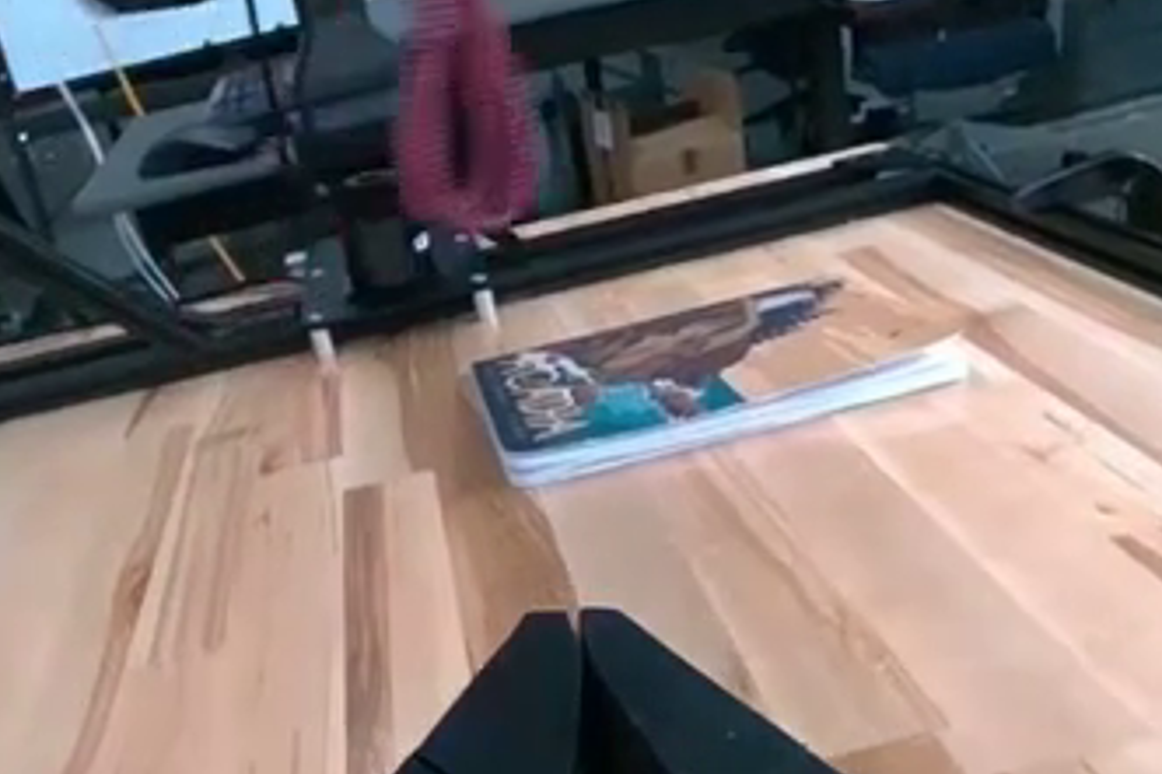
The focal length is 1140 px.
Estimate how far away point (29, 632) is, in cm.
47.5
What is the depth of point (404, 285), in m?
0.74
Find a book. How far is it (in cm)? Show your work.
Pixel: (785, 355)
Edges: (490, 429), (951, 313)
Span in pixels = √((951 - 490)² + (429 - 313)²) = 475 px
True span ≈ 24.3 cm
Distance = focal length · true span / span in pixels = 1140 · 24.3 / 475 = 58.3 cm
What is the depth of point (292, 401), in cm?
65.0
